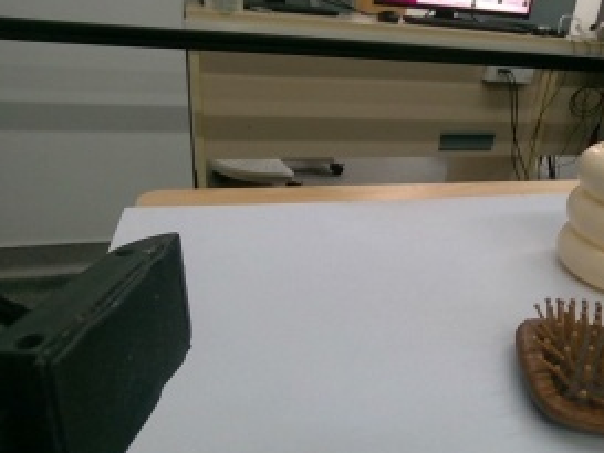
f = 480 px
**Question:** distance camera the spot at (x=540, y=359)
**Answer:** 23.8 cm

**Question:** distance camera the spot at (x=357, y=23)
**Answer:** 140.3 cm

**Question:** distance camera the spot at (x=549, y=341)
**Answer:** 24.8 cm

